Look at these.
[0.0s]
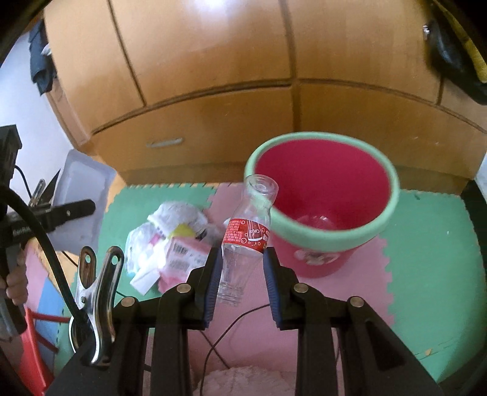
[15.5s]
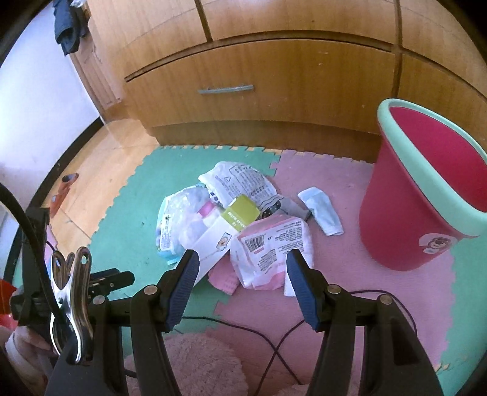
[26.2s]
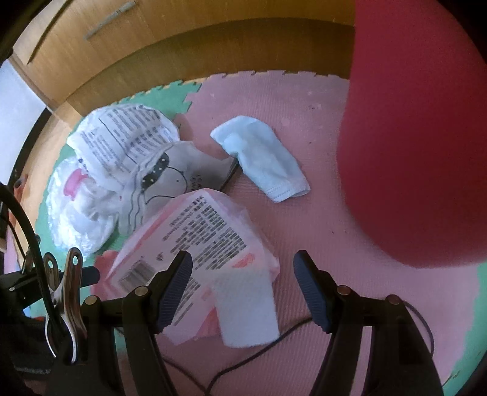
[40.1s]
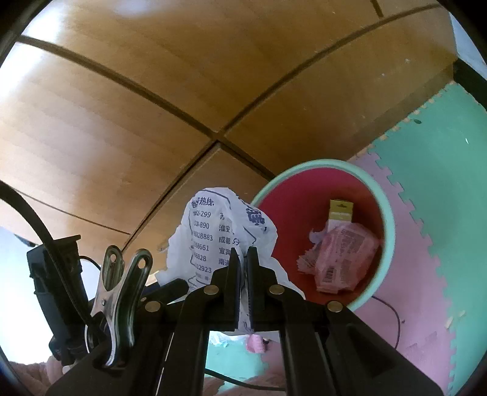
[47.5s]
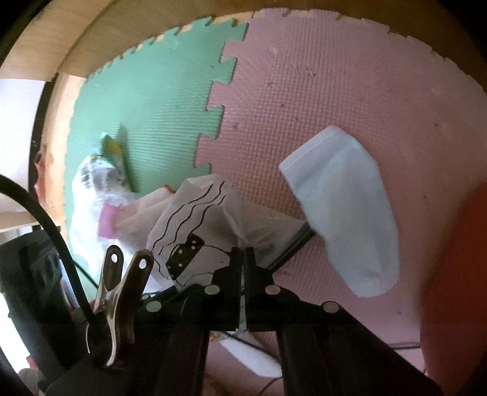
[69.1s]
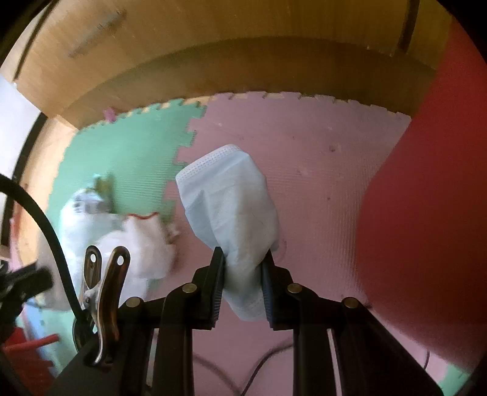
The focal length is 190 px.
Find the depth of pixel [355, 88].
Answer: 20.4 centimeters
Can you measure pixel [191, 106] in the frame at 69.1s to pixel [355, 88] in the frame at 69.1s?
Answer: 27.8 centimeters
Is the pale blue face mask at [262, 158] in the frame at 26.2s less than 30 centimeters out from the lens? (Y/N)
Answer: Y
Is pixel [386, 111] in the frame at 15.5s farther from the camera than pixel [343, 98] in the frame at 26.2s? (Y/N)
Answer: N
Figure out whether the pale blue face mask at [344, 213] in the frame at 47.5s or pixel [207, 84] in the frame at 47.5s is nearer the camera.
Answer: the pale blue face mask at [344, 213] in the frame at 47.5s
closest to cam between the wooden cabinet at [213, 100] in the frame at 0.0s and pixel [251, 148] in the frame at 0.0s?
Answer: the wooden cabinet at [213, 100] in the frame at 0.0s
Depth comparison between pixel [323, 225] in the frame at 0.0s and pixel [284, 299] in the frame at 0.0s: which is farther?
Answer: pixel [323, 225] in the frame at 0.0s
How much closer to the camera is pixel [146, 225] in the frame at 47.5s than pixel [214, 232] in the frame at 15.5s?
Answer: 18.5 centimeters
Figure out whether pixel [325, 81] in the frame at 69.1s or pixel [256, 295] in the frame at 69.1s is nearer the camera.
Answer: pixel [256, 295] in the frame at 69.1s
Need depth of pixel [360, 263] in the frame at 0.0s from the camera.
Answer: 40.1 centimeters
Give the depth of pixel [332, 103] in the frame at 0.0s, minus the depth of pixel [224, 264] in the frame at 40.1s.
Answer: 22.5 centimeters
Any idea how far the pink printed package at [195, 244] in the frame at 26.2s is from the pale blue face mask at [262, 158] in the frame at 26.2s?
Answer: 10.0 centimeters
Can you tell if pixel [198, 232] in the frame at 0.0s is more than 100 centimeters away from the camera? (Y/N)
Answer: N
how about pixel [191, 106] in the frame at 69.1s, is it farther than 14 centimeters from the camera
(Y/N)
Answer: Y
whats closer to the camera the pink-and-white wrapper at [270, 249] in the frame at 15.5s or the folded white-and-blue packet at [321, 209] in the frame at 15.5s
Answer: the pink-and-white wrapper
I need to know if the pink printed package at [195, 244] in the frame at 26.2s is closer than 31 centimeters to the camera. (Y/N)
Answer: Y
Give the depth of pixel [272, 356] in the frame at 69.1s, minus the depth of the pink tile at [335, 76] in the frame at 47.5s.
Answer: 4.9 centimeters
